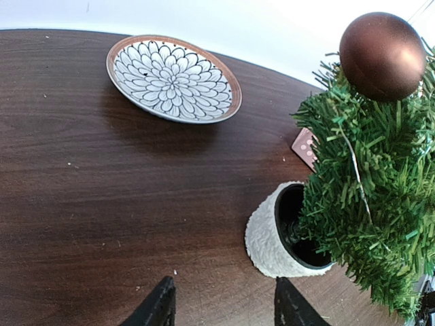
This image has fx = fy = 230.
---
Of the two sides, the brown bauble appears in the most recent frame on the right.
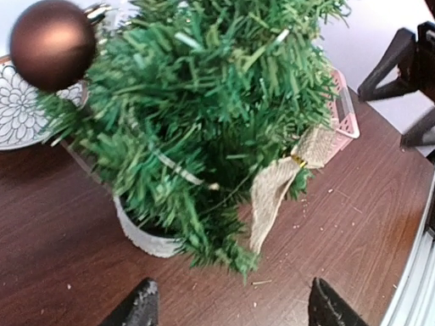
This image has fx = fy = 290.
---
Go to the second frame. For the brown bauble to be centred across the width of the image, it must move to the right.
